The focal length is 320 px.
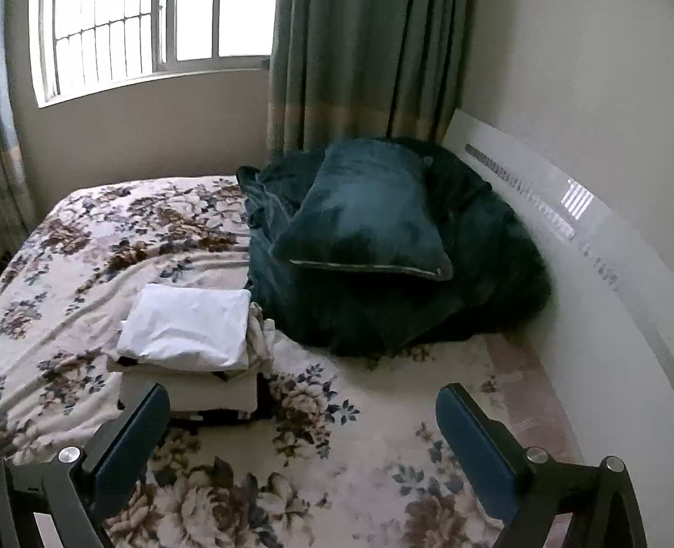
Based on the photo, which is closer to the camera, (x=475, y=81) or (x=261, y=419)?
(x=261, y=419)

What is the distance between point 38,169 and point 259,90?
4.943 ft

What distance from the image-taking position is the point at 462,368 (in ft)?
2.666

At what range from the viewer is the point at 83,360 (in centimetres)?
62.1

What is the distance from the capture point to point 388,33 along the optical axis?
1239mm

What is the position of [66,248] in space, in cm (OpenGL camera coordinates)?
(-104.8, 11.6, -93.0)

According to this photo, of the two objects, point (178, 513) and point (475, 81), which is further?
point (475, 81)

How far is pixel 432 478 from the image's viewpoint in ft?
1.849

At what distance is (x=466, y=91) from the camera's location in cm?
138.3

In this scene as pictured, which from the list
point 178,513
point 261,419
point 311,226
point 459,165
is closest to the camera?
point 178,513

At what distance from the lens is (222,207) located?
1.234 m

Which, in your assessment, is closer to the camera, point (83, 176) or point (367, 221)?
point (367, 221)

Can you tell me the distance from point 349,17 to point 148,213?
128.5 centimetres

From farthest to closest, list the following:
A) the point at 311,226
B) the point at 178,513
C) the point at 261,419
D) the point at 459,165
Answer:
the point at 459,165
the point at 311,226
the point at 261,419
the point at 178,513

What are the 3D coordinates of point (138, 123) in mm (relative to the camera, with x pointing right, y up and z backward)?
(-1053, 848, -1372)

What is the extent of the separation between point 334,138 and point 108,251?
46.97 inches

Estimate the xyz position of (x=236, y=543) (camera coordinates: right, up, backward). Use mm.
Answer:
(-168, -489, -410)

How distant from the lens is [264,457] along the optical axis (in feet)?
1.840

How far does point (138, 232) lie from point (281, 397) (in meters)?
0.860

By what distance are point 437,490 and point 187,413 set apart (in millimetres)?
546

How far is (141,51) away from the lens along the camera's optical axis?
1.268m

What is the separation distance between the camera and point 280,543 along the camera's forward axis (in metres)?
0.427

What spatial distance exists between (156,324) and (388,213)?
599 millimetres
